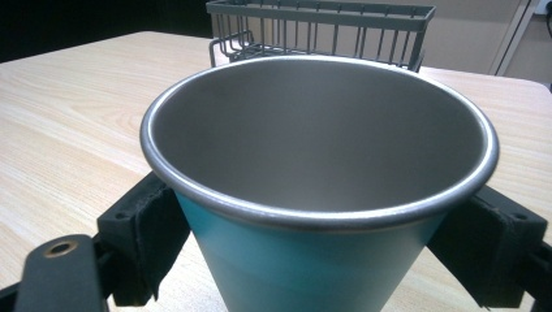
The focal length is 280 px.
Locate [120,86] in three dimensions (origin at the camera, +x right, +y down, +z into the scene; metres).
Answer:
(-0.218, -0.097, 0.395)

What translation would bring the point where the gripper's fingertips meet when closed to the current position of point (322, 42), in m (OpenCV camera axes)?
(0.263, -0.669, 1.532)

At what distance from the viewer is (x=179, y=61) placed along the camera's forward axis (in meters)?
0.486

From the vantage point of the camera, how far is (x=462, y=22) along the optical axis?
131.0cm

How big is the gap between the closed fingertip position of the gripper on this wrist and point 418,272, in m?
0.102

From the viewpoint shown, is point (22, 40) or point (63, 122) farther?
point (22, 40)

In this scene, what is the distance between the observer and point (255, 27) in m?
1.778

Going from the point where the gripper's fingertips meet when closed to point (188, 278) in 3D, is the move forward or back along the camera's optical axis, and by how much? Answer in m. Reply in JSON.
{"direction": "forward", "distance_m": 0.043}

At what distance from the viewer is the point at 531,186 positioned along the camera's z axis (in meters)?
0.216

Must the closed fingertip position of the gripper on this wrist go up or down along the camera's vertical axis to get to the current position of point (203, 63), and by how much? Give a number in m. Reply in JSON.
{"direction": "up", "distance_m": 0.163}

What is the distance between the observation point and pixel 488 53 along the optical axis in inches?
52.29

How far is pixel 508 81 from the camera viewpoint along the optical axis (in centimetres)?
40.5

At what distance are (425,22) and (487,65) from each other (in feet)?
4.864

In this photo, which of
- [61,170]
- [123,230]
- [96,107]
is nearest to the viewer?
[123,230]

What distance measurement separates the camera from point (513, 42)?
1259 millimetres

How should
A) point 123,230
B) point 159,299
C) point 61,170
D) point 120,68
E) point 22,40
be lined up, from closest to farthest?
point 123,230 < point 159,299 < point 61,170 < point 120,68 < point 22,40

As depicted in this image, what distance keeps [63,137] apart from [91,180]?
9.6cm

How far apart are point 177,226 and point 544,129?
0.369 meters

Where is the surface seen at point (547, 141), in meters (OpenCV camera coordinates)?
(0.261, -0.014, 0.270)

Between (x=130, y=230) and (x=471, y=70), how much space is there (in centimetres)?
172.8

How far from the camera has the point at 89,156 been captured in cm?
25.4

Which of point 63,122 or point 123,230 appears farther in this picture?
point 63,122

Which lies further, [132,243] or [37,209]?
[37,209]

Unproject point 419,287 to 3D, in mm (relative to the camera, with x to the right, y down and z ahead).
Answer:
(76, 70, 149)

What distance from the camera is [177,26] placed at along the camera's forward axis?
4.955 ft

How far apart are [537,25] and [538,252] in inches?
64.97

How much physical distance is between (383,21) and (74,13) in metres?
1.432
